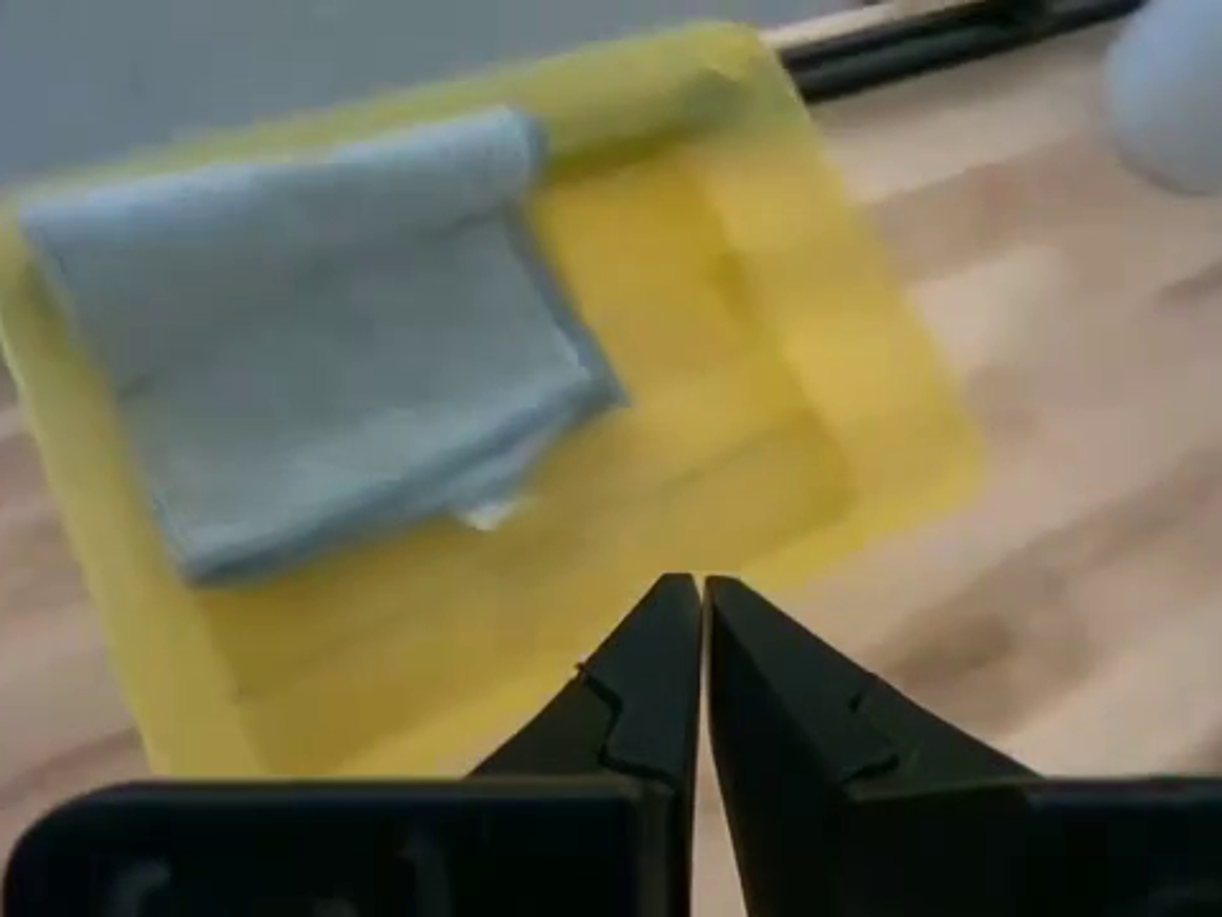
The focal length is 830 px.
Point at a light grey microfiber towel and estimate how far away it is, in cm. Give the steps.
Position in the image: (332, 334)
Edges: (115, 395), (556, 281)
Apparent span = √((556 - 115)² + (395 - 281)²) = 455 px
Physical span ≈ 14.6 cm
Depth = focal length · physical span / apparent span = 830 · 14.6 / 455 = 26.6 cm
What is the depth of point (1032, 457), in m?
0.35
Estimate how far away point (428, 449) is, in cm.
27.1
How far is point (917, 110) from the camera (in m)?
0.39
